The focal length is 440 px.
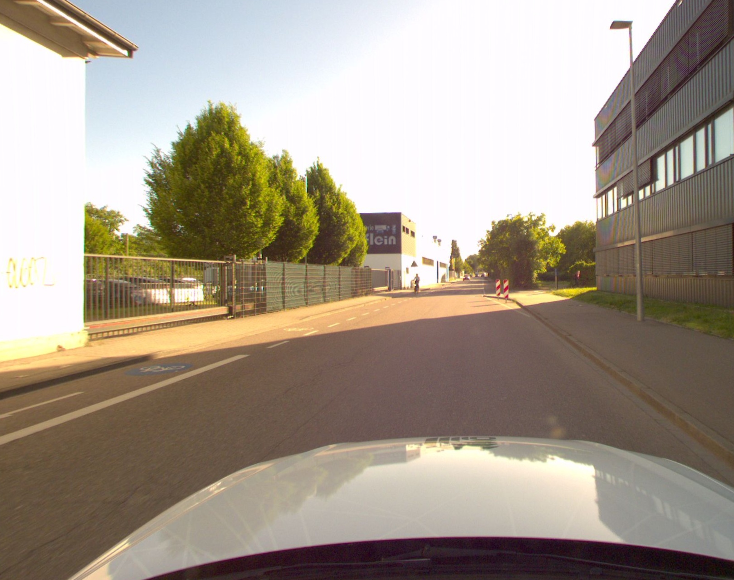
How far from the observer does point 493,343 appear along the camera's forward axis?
9.60 metres

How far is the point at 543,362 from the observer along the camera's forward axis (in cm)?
728

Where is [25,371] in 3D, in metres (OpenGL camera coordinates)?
(-5.52, -1.30, -8.71)

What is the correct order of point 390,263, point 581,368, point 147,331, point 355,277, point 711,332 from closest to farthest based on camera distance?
point 581,368
point 711,332
point 147,331
point 355,277
point 390,263

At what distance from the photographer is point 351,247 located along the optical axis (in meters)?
27.4

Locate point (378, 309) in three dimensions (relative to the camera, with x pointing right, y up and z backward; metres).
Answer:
(0.71, -0.91, -21.22)

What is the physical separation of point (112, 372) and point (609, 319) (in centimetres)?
1227

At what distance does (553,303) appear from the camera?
2010 cm

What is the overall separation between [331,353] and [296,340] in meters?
2.61

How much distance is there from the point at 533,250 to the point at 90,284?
39577mm

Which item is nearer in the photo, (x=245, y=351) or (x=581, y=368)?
(x=581, y=368)

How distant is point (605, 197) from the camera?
80.0 feet

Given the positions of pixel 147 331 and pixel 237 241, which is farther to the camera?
pixel 237 241

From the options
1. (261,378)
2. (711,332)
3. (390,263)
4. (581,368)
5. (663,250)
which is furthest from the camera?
(390,263)

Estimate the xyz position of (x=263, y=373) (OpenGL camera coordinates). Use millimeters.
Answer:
(-1590, -1332, -7757)

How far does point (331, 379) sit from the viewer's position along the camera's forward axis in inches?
273

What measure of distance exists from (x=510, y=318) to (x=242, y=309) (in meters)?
9.72

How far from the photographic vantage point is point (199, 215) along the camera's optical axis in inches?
646

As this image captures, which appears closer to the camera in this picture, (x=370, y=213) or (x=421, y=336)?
(x=421, y=336)

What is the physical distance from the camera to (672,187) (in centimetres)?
1497

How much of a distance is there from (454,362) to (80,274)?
26.9 feet

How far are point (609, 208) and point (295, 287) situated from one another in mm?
18266

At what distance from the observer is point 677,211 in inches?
574
